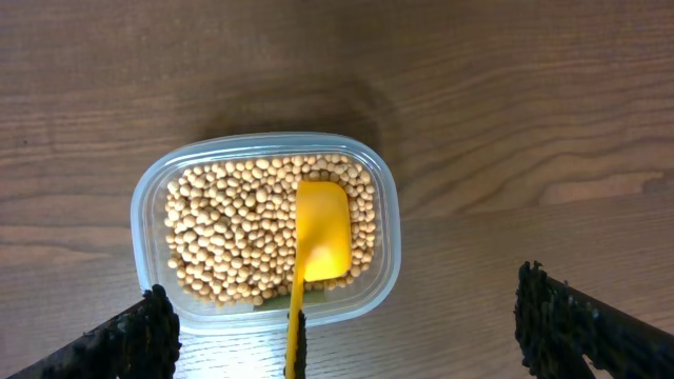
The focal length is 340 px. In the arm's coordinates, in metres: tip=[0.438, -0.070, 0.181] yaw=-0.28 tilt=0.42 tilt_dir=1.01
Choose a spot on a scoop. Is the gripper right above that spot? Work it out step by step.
Scoop: pixel (321, 211)
Where the gripper would land: (310, 240)
Offset right in the image ≈ 0.006 m
Offset up in the image ≈ 0.018 m
Image right, in the arm's axes = (cos(yaw), sin(yaw)) = (cos(-0.28), sin(-0.28)) = (0.961, -0.276)
Image up, in the arm's axes = (-sin(yaw), cos(yaw)) = (0.276, 0.961)
Move = offset right × image right + offset up × image up = 0.006 × (0.961, -0.276) + 0.018 × (0.276, 0.961) = (0.011, 0.016) m
Goal = tip + move = (0.438, -0.070) + (0.011, 0.016) = (0.449, -0.054) m
Distance to move = √(0.011² + 0.016²) = 0.019 m
Lined up (within 0.02 m)? 0.019 < 0.02, so yes
